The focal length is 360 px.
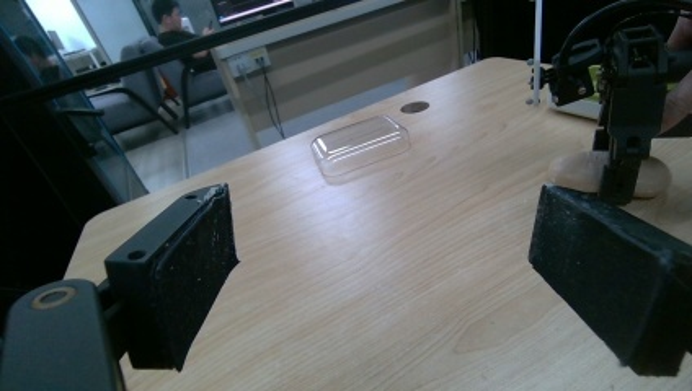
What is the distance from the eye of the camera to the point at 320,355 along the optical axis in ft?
0.881

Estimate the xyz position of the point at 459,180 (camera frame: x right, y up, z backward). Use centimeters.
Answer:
(13.1, 1.8, -40.9)

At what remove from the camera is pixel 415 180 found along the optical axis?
432mm

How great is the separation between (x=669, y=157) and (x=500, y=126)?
18.5 centimetres

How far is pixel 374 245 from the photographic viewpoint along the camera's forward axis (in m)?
0.357

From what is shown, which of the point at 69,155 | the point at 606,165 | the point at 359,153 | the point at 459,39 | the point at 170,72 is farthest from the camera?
the point at 170,72

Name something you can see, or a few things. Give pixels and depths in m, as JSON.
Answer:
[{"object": "soap", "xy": [570, 173], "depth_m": 0.341}]

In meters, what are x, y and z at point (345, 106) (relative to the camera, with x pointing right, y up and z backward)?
(-0.005, 0.408, -1.621)

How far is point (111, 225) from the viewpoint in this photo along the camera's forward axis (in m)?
0.540

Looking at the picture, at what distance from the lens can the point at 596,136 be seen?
0.334 metres

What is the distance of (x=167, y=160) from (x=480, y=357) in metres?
2.582

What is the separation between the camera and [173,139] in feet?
9.140

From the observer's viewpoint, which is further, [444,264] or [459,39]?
[459,39]

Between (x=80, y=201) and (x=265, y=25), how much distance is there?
85.5 centimetres

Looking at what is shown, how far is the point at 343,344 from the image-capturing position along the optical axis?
0.892ft

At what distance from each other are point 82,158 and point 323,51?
3.154 feet

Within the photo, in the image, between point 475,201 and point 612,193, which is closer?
point 612,193

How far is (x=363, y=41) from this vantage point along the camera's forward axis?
1.495 m
